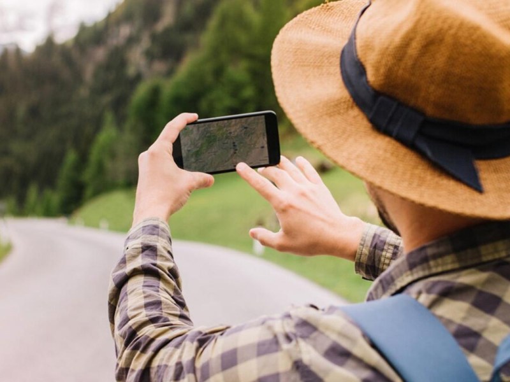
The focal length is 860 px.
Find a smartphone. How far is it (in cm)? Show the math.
Location: (229, 143)
Edge pixels: (173, 151), (277, 135)
Size in pixels = √((277 - 173)² + (151 - 135)²) = 105 px
Real size ≈ 13.6 cm
Distance = focal length · real size / size in pixels = 860 · 13.6 / 105 = 111.4 cm
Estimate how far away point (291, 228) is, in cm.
103.2
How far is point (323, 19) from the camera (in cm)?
105.2
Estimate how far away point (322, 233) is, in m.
1.060
